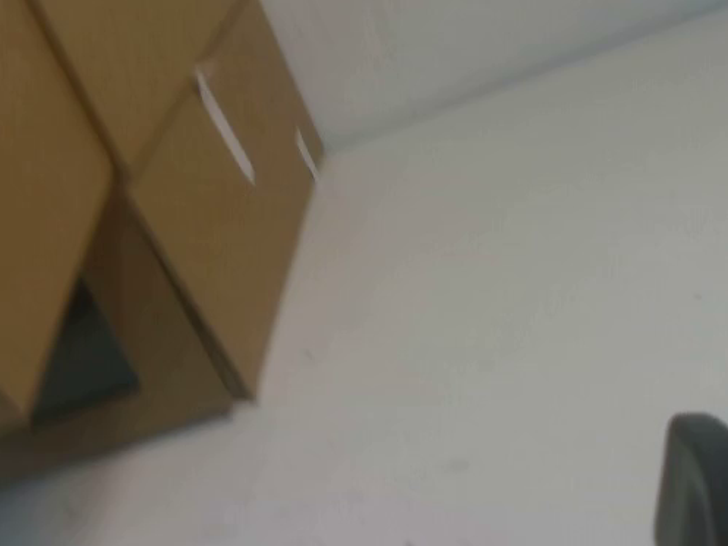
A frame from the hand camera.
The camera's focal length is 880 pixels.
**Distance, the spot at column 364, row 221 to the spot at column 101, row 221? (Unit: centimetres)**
About 25.9 centimetres apart.

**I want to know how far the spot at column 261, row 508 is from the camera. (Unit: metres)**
It's about 0.456 metres away.

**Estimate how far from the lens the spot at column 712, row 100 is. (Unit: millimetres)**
Roughly 631 millimetres from the viewpoint.

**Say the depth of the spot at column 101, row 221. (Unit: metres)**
It's 0.481 metres away.

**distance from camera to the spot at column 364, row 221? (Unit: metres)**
Close to 0.698 metres.

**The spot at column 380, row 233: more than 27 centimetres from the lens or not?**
Yes

